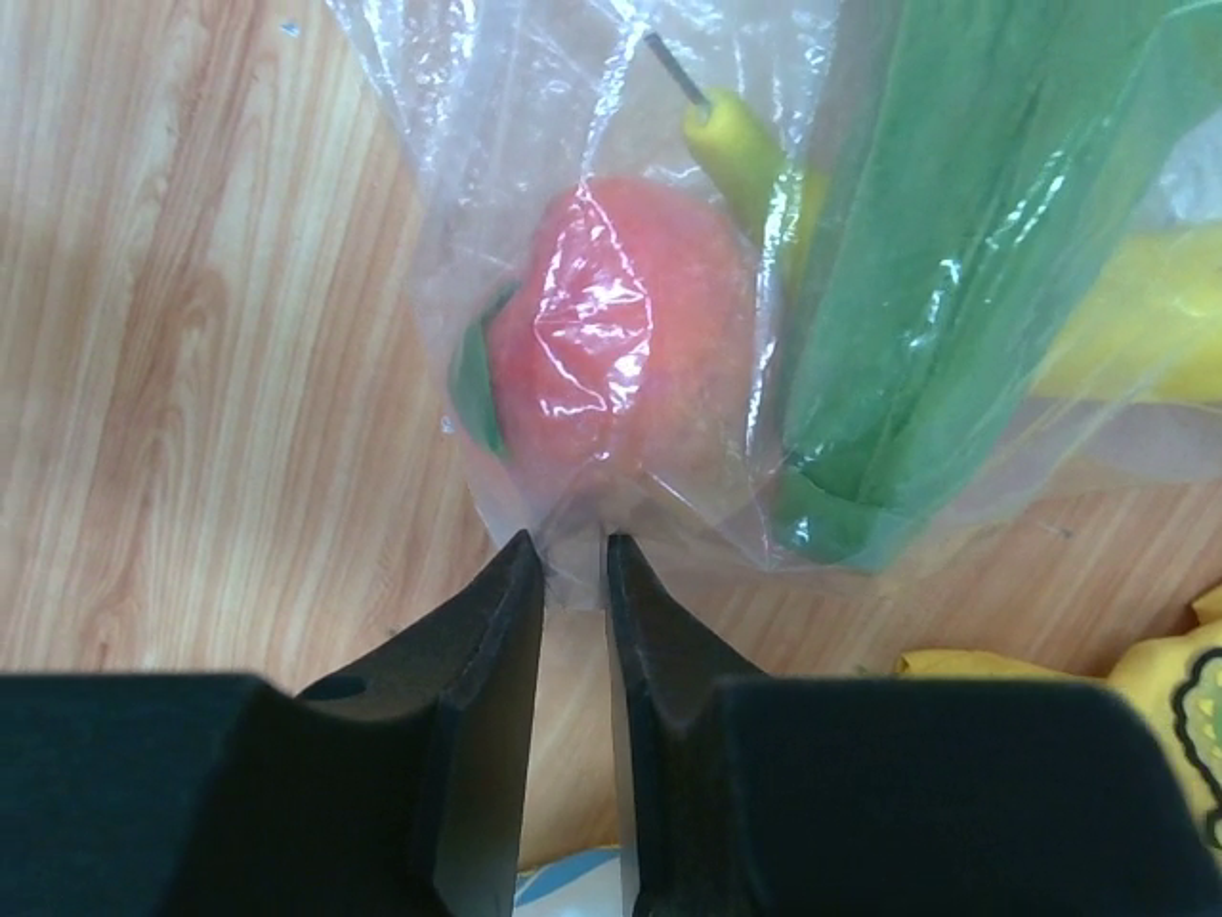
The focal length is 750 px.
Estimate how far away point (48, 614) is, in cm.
21.8
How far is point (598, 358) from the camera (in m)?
0.146
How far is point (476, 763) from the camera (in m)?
0.076
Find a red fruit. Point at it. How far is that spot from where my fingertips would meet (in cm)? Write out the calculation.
Where the fingertips would meet: at (573, 551), depth ≈ 14.9 cm
Red fruit: at (621, 339), depth ≈ 14.6 cm
Ahead = object depth − fingertip depth = 14.6 − 14.9 = -0.3 cm
Right of the fingertips ≈ 1.0 cm
Down from the fingertips ≈ -4.2 cm
Straight-line distance = √(ahead² + right² + down²) = √((-0.3)² + 1.0² + (-4.2)²) = 4.3 cm
